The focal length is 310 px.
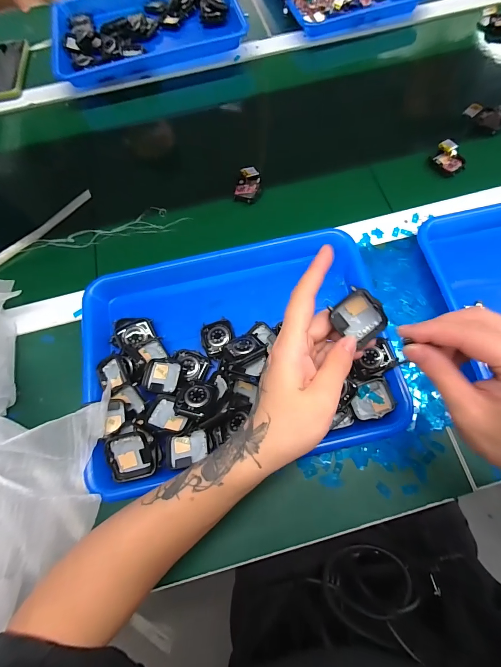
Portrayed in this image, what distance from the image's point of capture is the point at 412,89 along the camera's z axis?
870 millimetres

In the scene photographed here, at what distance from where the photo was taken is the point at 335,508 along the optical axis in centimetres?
29.9

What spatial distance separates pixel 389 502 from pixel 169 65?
0.745 meters

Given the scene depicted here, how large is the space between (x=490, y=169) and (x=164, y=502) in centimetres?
64.8

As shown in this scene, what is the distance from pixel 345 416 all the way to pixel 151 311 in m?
0.261

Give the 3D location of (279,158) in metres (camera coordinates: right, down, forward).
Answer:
(0.096, -0.545, 0.961)

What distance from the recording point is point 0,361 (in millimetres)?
374

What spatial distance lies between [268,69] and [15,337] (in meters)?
0.623

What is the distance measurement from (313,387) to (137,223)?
37.3cm

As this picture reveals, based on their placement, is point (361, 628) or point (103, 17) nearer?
point (361, 628)

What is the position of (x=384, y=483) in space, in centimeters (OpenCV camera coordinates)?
(13.9, 15.4, 30.0)

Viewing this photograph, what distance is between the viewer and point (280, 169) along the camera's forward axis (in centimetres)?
97.8

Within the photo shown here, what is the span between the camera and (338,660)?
284 millimetres

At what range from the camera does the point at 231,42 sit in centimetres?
53.8

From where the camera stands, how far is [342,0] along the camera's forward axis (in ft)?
1.826

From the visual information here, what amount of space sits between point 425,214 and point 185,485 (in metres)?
0.429

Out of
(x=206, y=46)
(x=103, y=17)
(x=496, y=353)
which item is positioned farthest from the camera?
(x=103, y=17)

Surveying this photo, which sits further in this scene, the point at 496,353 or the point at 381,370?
the point at 381,370

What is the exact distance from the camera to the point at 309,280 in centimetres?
21.7

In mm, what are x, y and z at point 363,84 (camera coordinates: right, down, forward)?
(329, -711, 857)

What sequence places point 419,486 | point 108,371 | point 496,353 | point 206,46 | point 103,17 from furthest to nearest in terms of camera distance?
point 103,17 → point 206,46 → point 108,371 → point 419,486 → point 496,353

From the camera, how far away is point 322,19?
0.552 meters
